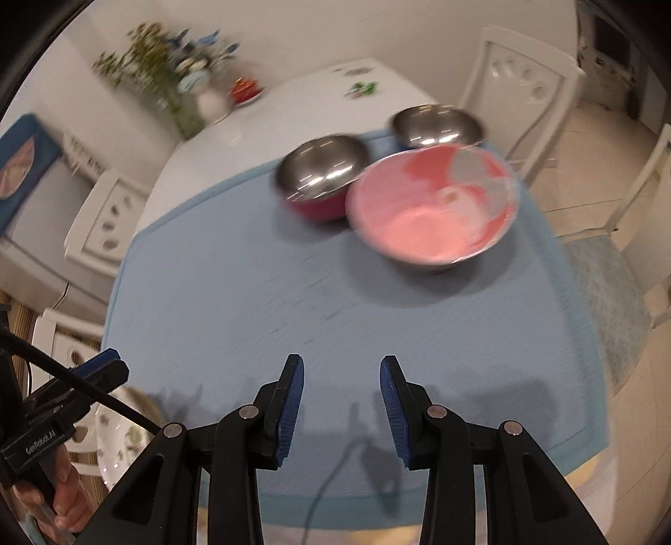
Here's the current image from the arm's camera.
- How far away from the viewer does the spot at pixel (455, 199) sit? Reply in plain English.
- 0.232 m from the camera.
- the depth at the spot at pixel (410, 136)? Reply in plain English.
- The spot at pixel (410, 136) sits about 0.275 m away.
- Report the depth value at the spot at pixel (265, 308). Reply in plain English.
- 0.274 m from the camera.
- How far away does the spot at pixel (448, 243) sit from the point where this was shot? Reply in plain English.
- The camera is 0.240 m from the spot at pixel (448, 243).
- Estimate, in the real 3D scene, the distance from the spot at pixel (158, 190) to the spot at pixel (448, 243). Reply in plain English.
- ~0.754 m
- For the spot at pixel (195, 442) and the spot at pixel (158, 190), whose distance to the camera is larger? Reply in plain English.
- The spot at pixel (158, 190) is the farther one.
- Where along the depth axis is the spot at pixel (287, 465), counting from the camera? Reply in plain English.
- Roughly 0.199 m from the viewpoint.
